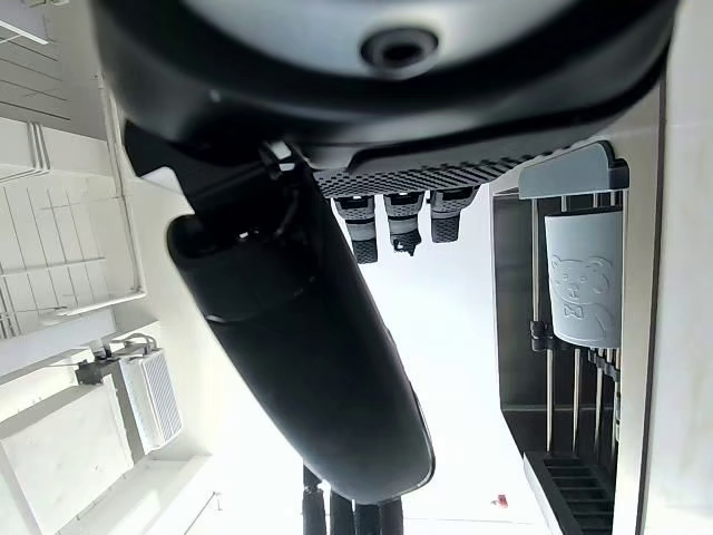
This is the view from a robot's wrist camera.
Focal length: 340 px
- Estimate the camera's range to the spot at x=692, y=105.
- It's about 15.1 cm away.
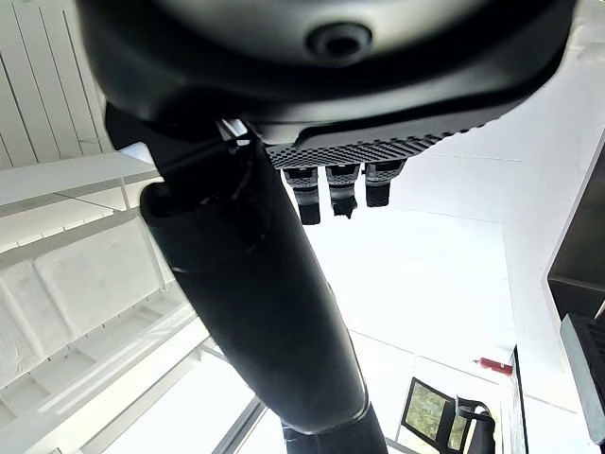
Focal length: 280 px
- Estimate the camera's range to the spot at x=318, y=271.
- It's about 7.9 cm away.
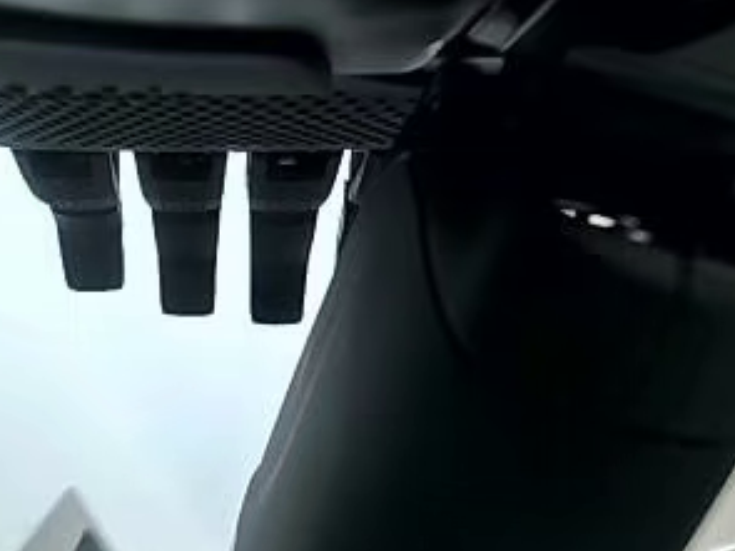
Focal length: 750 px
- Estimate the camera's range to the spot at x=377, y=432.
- It's about 6.3 cm away.
